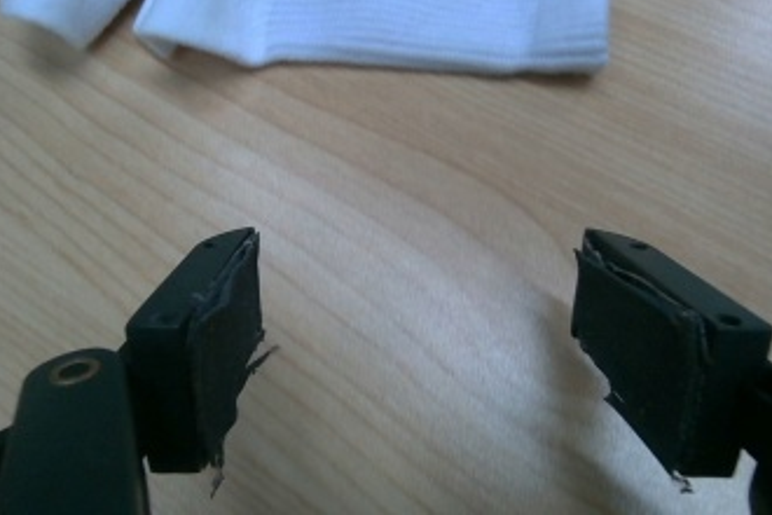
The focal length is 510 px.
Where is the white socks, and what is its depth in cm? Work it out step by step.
Pixel: (382, 8)
Edges: (8, 14), (607, 14)
Size in the image = 607 - 8 = 599 px
Real size ≈ 17.5 cm
Depth = focal length * real size / size in the image = 510 * 17.5 / 599 = 14.9 cm
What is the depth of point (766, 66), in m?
0.141
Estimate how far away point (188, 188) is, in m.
0.145
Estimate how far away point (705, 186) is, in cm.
12.7
